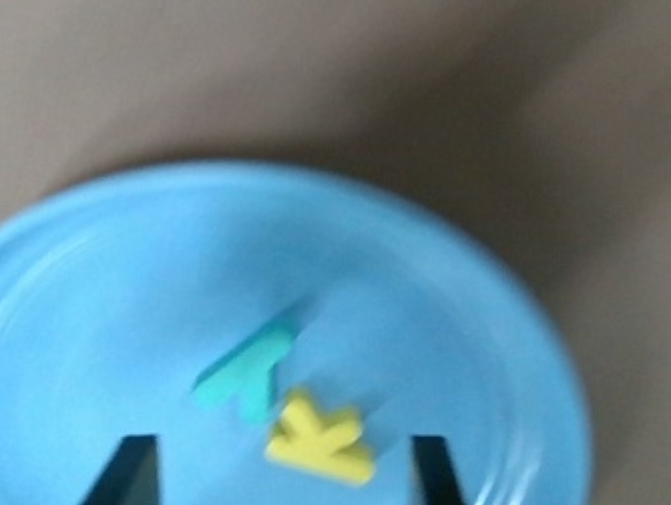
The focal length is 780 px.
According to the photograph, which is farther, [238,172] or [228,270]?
[228,270]

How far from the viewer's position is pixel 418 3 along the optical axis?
18.7 centimetres

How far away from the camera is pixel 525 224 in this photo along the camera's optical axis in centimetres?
21.4

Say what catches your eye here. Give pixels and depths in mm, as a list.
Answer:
- blue plate (5, 353): 219 mm

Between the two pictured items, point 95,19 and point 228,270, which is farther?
point 228,270

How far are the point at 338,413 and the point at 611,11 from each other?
0.13 metres

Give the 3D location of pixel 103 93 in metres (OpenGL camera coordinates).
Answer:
(-0.059, 0.041, -0.196)

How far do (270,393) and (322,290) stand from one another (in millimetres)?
36

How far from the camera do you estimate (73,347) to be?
22.2 centimetres

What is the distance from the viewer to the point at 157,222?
200 mm

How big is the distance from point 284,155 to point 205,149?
2.1cm

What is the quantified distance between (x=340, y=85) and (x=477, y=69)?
0.115 ft

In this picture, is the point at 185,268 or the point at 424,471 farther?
the point at 185,268

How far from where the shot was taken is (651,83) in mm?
197

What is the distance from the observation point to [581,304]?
0.23 meters

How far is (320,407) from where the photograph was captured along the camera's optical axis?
231mm

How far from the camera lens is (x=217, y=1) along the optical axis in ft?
0.61

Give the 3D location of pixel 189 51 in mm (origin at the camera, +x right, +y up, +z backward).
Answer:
(-37, 50, -191)
